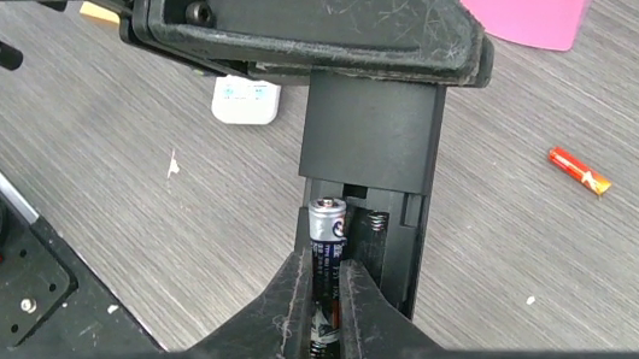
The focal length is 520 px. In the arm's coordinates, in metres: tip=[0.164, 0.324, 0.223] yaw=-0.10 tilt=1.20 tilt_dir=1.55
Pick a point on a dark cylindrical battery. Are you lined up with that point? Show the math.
Dark cylindrical battery: at (328, 229)
Going straight down, the gripper lands at: (324, 267)
Error right in the picture ≈ 0.004 m
Error up in the picture ≈ 0.007 m
Picture right, in the arm's axes = (cos(yaw), sin(yaw)) = (cos(-0.10), sin(-0.10)) = (0.995, -0.100)
Picture up, in the arm's axes = (-sin(yaw), cos(yaw)) = (0.100, 0.995)
Move = error right · picture right + error up · picture up = 0.004 · (0.995, -0.100) + 0.007 · (0.100, 0.995) = (0.005, 0.007) m
New position = tip + move = (0.164, 0.324) + (0.005, 0.007) = (0.169, 0.331) m
Distance to move = √(0.005² + 0.007²) = 0.009 m
Lined up (within 0.02 m)? 0.009 < 0.02, so yes
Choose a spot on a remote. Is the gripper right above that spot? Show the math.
Remote: at (371, 137)
Going straight down, the gripper lands at: (324, 267)
Error right in the picture ≈ 0.016 m
Error up in the picture ≈ 0.032 m
Picture right, in the arm's axes = (cos(yaw), sin(yaw)) = (cos(-0.10), sin(-0.10)) = (0.995, -0.100)
Picture up, in the arm's axes = (-sin(yaw), cos(yaw)) = (0.100, 0.995)
Move = error right · picture right + error up · picture up = 0.016 · (0.995, -0.100) + 0.032 · (0.100, 0.995) = (0.019, 0.030) m
New position = tip + move = (0.164, 0.324) + (0.019, 0.030) = (0.183, 0.354) m
Distance to move = √(0.019² + 0.030²) = 0.036 m
Lined up (within 0.02 m)? 0.036 ≥ 0.02, so no
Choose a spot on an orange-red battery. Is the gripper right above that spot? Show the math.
Orange-red battery: at (579, 171)
Going straight down, the gripper lands at: (324, 267)
Error right in the picture ≈ 0.128 m
Error up in the picture ≈ 0.099 m
Picture right, in the arm's axes = (cos(yaw), sin(yaw)) = (cos(-0.10), sin(-0.10)) = (0.995, -0.100)
Picture up, in the arm's axes = (-sin(yaw), cos(yaw)) = (0.100, 0.995)
Move = error right · picture right + error up · picture up = 0.128 · (0.995, -0.100) + 0.099 · (0.100, 0.995) = (0.137, 0.086) m
New position = tip + move = (0.164, 0.324) + (0.137, 0.086) = (0.301, 0.410) m
Distance to move = √(0.137² + 0.086²) = 0.162 m
Lined up (within 0.02 m)? 0.162 ≥ 0.02, so no
